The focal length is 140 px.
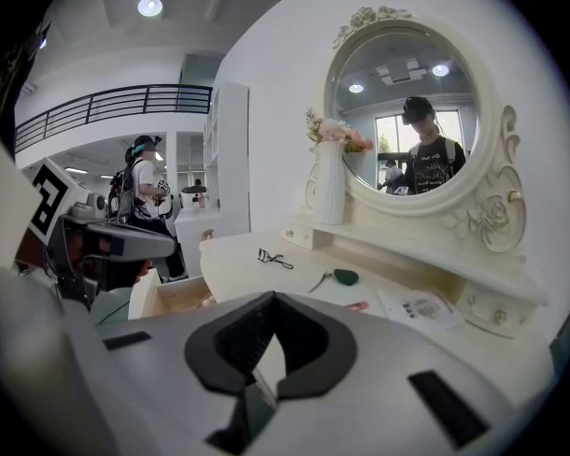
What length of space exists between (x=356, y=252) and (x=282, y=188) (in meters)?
0.50

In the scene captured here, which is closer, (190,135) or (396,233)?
(396,233)

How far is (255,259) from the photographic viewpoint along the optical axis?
0.39 metres

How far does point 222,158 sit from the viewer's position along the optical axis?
96.1 centimetres

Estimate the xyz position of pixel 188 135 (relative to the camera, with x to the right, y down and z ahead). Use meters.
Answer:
(-2.158, -2.109, 2.436)

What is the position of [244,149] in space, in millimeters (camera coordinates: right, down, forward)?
(-328, -648, 1038)

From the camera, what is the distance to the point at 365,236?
31.4 centimetres

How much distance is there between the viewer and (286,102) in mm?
587

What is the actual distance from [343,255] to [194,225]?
1.02 m

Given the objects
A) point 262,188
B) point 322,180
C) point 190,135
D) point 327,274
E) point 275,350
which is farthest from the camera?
point 190,135

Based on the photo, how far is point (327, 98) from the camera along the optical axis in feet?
1.29

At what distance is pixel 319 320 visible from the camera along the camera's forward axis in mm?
66

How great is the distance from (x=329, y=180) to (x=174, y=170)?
10.870ft

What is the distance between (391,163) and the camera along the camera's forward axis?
0.32 m

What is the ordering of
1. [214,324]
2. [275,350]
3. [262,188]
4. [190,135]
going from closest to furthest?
[214,324] < [275,350] < [262,188] < [190,135]

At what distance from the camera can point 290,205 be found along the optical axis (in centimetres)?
71.2

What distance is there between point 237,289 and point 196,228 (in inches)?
36.02

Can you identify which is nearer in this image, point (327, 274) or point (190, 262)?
point (327, 274)

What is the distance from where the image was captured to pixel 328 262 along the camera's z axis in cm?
37.5

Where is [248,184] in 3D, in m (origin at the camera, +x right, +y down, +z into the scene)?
(-0.309, -0.366, 1.133)

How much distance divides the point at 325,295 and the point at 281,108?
0.86 m

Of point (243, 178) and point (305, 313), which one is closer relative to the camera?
point (305, 313)

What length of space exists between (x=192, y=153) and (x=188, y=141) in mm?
309
